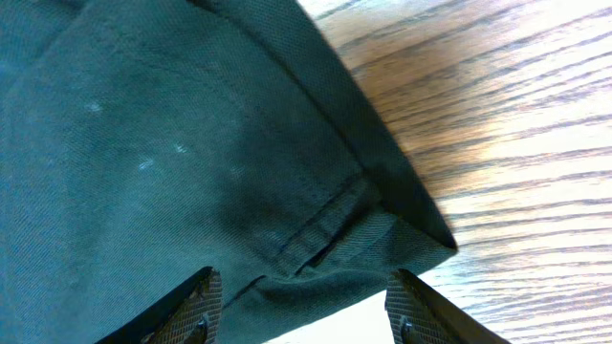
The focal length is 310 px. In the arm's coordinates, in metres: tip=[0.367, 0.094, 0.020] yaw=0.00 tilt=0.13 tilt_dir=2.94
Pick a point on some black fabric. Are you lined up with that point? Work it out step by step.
Black fabric: pixel (203, 154)
Where the gripper would land: (310, 242)
Offset right in the picture ≈ -0.039 m
Offset up in the picture ≈ 0.032 m
Picture right, in the arm's axes = (cos(yaw), sin(yaw)) = (cos(0.00), sin(0.00)) = (1.000, 0.000)
Picture up, in the arm's axes = (-sin(yaw), cos(yaw)) = (0.000, 1.000)
Move = offset right × picture right + offset up × picture up = -0.039 × (1.000, 0.000) + 0.032 × (0.000, 1.000) = (-0.039, 0.032) m
Target = tip + move = (0.367, 0.094) + (-0.039, 0.032) = (0.328, 0.126) m
Length of the move = √((-0.039)² + 0.032²) = 0.050 m
Lined up (within 0.02 m)? 0.050 ≥ 0.02, so no
